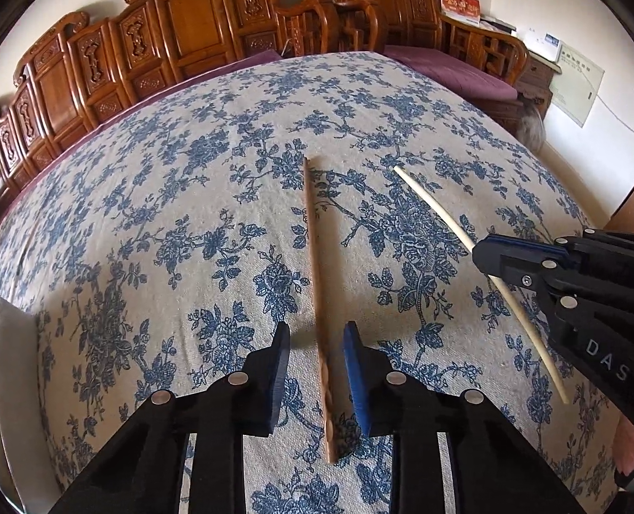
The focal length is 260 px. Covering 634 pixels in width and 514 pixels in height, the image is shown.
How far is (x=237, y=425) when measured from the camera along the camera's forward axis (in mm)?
59

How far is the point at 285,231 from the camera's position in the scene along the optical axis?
16.5 centimetres

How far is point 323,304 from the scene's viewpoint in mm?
138

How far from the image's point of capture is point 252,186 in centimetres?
19.1

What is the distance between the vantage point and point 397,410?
6.5 cm

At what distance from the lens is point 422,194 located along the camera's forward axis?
0.565ft

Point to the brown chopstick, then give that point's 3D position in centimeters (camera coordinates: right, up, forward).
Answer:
(314, 248), at (-0.2, 0.5, 15.5)

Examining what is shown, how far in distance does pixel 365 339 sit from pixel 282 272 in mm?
60

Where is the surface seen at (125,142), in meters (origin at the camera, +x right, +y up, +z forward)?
(-0.288, 0.176, 0.282)

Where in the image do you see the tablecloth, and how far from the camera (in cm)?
(171,240), 16.8 cm

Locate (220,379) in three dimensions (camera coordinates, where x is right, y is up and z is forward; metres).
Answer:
(-0.032, -0.040, 0.074)

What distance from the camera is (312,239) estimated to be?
0.516 ft

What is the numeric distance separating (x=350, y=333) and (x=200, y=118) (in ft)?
1.041

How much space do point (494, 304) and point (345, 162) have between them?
15.2 cm

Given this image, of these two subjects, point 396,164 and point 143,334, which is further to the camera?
point 396,164

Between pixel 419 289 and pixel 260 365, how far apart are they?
3.80 inches

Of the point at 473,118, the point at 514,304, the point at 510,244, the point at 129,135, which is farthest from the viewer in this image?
the point at 129,135

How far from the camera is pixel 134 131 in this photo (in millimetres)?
296

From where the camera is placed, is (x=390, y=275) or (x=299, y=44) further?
(x=299, y=44)
